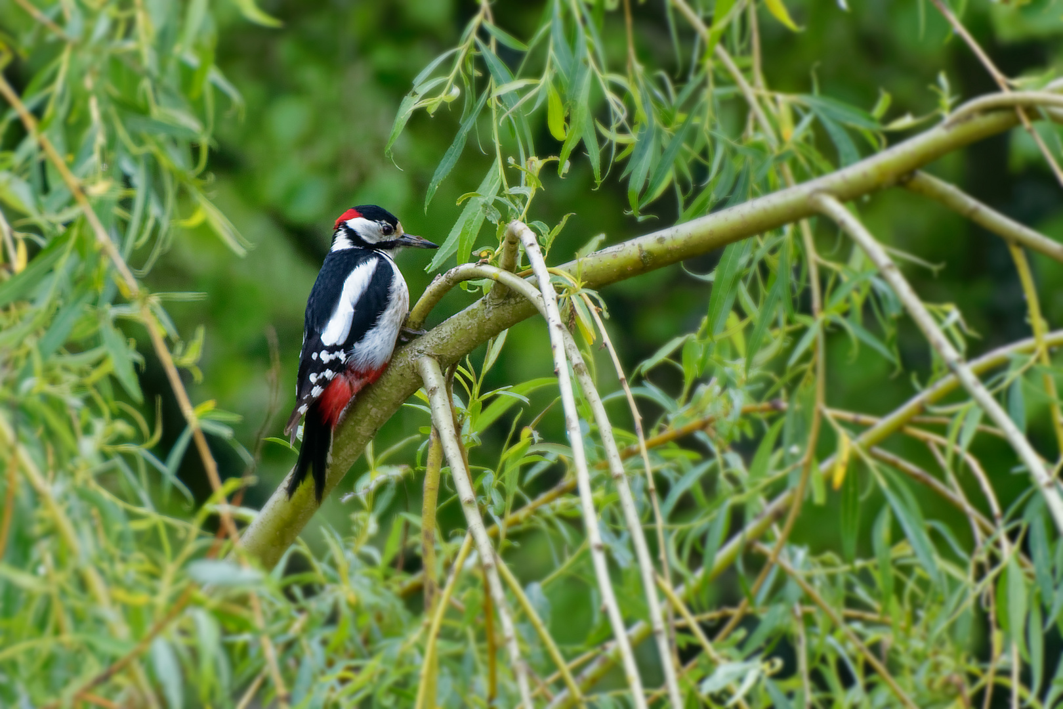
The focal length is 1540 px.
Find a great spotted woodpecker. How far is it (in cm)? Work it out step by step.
Pixel: (348, 329)
Edges: (291, 495), (382, 209)
Size in pixels = sqrt((382 - 291)**2 + (495 - 209)**2) = 300 px
Real size ~ 21.0 cm
Depth = focal length * real size / size in pixels = 1540 * 21.0 / 300 = 107.8 cm
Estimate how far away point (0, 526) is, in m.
0.57
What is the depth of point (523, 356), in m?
1.44
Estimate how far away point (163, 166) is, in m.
0.62
